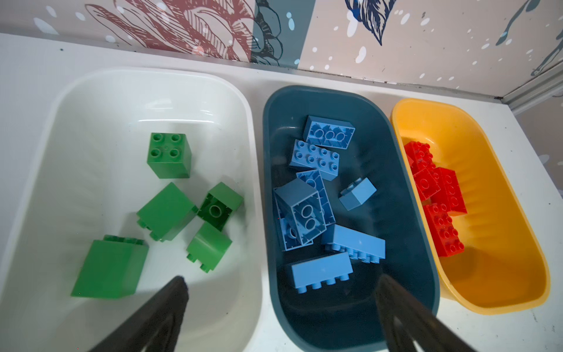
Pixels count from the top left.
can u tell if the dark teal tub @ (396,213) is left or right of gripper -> Right
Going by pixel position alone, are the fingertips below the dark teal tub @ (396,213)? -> Yes
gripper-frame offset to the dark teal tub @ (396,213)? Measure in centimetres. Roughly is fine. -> Right: 14 cm, down: 6 cm and forward: 12 cm
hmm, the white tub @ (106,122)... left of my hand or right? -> Left
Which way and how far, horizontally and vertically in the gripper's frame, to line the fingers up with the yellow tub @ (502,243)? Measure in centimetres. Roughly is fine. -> Right: 30 cm and down: 11 cm
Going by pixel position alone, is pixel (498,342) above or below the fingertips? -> Below
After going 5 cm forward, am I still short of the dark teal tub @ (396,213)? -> Yes
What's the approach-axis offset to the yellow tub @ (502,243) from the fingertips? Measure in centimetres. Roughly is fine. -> About 13 cm
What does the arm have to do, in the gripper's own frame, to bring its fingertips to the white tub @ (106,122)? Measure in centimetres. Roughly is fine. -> Left: 17 cm, up: 4 cm and forward: 14 cm
